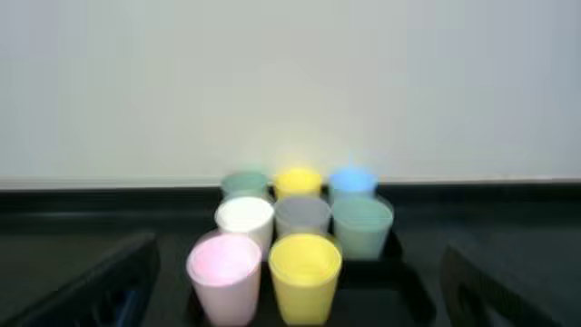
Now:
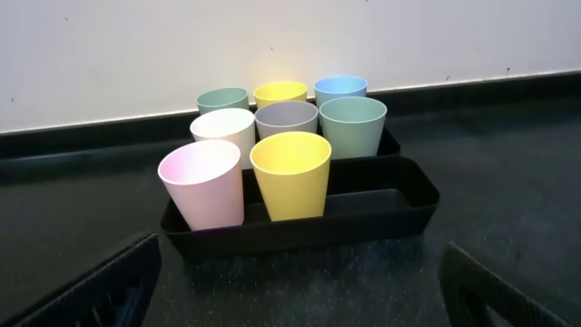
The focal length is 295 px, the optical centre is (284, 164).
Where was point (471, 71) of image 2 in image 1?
[472, 171]
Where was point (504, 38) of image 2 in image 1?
[502, 146]
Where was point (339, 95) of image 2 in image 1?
[350, 194]
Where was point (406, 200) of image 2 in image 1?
[407, 306]
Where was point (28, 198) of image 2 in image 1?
[58, 262]
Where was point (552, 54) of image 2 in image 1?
[547, 163]
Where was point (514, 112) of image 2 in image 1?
[513, 212]
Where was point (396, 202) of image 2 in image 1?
[397, 306]
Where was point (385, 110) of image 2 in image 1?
[391, 220]
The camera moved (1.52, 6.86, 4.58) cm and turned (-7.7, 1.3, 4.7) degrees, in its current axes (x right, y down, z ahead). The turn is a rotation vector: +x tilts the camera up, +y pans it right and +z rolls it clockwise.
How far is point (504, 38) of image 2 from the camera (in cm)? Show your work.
Match in image 1: (502, 146)
Lens distortion: small
Without the rotation = (502, 146) rotated by (7.7, -1.3, -4.7) degrees = (492, 89)
Shift in y = 89 - 38 = 51 px
Pixels from centre = 89 - 164 = -75 px
Depth = (focal length * move down - pixels from centre * move ahead) / shift = (295 * 6.86 - (-75) * 4.58) / 51 = (2023.7 - (-343.5)) / 51 = 2367.2 / 51 = 46.4 cm
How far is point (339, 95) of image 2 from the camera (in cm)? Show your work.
Match in image 1: (350, 194)
Lens distortion: small
Without the rotation = (350, 194) rotated by (7.7, -1.3, -4.7) degrees = (343, 149)
Shift in y = 149 - 95 = 54 px
Pixels from centre = 149 - 164 = -15 px
Depth = (focal length * move down - pixels from centre * move ahead) / shift = (295 * 6.86 - (-15) * 4.58) / 54 = (2023.7 - (-68.7)) / 54 = 2092.4 / 54 = 38.7 cm
